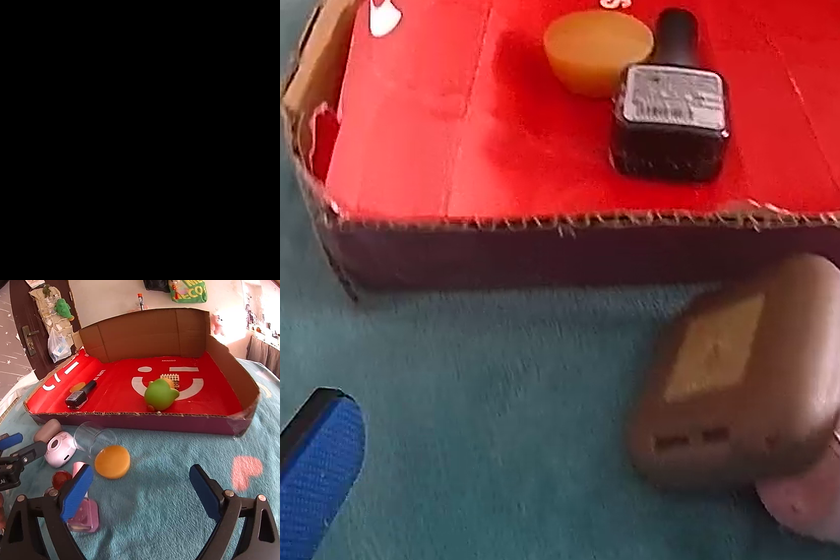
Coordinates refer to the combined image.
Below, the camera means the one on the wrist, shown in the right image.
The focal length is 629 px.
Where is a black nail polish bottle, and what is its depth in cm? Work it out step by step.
Position in the image: (672, 113)
Edge pixels: (619, 89), (727, 101)
Size in pixels = √((727 − 619)² + (101 − 89)²) = 109 px
Physical size ≈ 3.3 cm
Distance = focal length × physical size / size in pixels = 629 × 3.3 / 109 = 19.0 cm
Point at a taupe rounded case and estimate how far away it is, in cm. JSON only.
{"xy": [742, 377], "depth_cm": 11.4}
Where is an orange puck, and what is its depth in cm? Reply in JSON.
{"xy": [596, 47], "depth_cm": 20.7}
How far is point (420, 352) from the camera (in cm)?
15.1
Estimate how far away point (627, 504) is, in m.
0.128
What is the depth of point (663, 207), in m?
0.182
